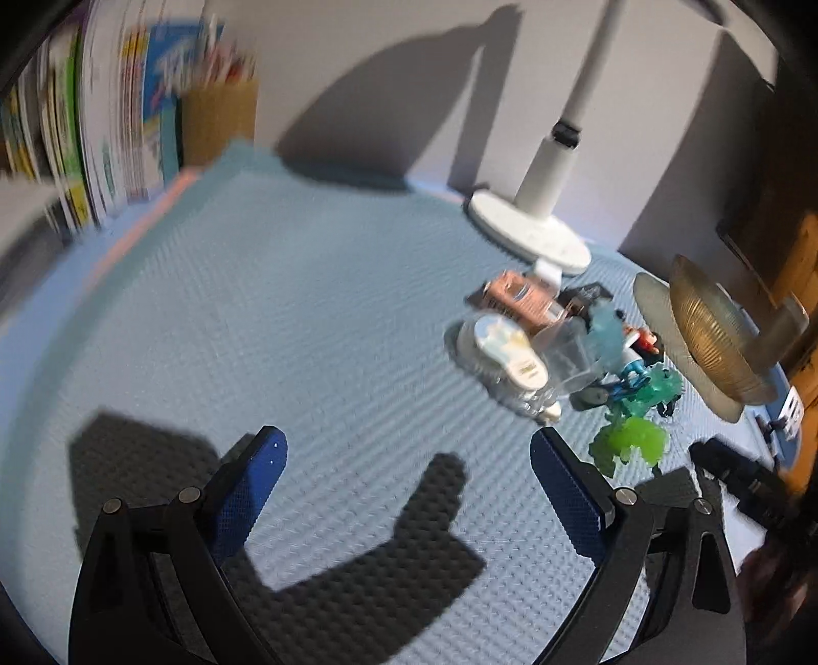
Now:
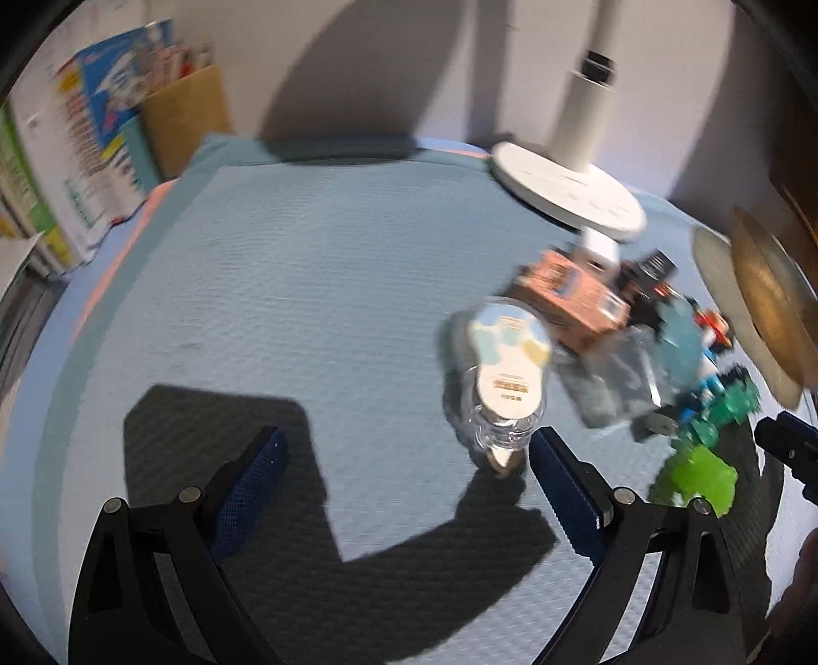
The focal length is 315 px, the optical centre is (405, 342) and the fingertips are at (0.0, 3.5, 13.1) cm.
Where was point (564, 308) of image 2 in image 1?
[516, 307]
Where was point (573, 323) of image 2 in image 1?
[522, 318]
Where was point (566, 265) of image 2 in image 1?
[521, 281]
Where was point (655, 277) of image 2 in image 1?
[591, 297]
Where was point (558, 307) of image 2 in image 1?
[512, 306]
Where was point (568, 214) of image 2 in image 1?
[527, 249]
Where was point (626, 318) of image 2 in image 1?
[564, 318]
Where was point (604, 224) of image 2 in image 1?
[555, 260]
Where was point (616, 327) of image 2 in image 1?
[556, 323]
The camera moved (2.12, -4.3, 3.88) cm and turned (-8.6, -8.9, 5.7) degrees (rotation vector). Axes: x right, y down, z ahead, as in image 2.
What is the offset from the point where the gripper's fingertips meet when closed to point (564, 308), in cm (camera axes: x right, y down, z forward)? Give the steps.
In image 1: (516, 307)
Lens distortion: small
Corrected for the turn = (516, 307) rotated by (8.6, 8.9, -5.7) degrees = (572, 239)
Shift in y = 239 - 308 = -69 px
Pixels from centre = 239 - 342 = -103 px
Depth = (focal length * move down - pixels from centre * move ahead) / shift = (315 * (-4.3) - (-103) * 3.88) / (-69) = (-1354.5 - (-399.64)) / (-69) = -954.86 / (-69) = 13.8 cm
Right of the camera: about 7.7 cm
Down from the camera: about -1.6 cm
From the fingertips = (right, down, depth) - fingertips = (7.7, -1.6, 13.8) - (0.0, 3.5, 13.1) = (7.7, -5.1, 0.7) cm
If I closed now, would that point be between the fingertips? no
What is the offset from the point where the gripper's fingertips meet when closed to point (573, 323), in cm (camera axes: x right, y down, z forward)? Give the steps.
In image 1: (522, 318)
Lens distortion: significant, but it mostly cancels in the depth
Corrected for the turn = (522, 318) rotated by (8.6, 8.9, -5.7) degrees = (580, 250)
Shift in y = 250 - 323 = -73 px
Pixels from centre = 250 - 342 = -92 px
Depth = (focal length * move down - pixels from centre * move ahead) / shift = (315 * (-4.3) - (-92) * 3.88) / (-73) = (-1354.5 - (-356.96)) / (-73) = -997.54 / (-73) = 13.7 cm
Right of the camera: about 8.2 cm
Down from the camera: about -0.9 cm
From the fingertips = (right, down, depth) - fingertips = (8.2, -0.9, 13.7) - (0.0, 3.5, 13.1) = (8.2, -4.4, 0.6) cm
If I closed now, would that point be between the fingertips? no
